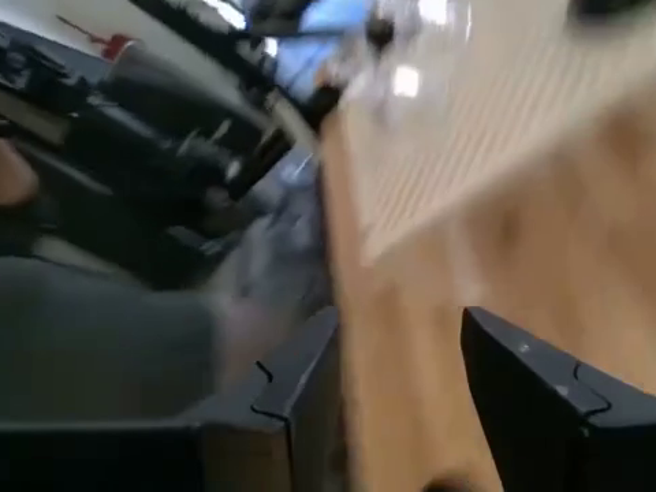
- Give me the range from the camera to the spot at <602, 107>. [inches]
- About 10.3 in.
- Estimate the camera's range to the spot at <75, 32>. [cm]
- 335.3 cm, roughly.
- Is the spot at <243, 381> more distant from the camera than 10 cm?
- No.
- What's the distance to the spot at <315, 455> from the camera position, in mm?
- Maybe 74 mm.
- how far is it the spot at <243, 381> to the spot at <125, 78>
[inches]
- My estimate is 70.4 in.
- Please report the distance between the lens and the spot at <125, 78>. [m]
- Roughly 1.604 m from the viewpoint.
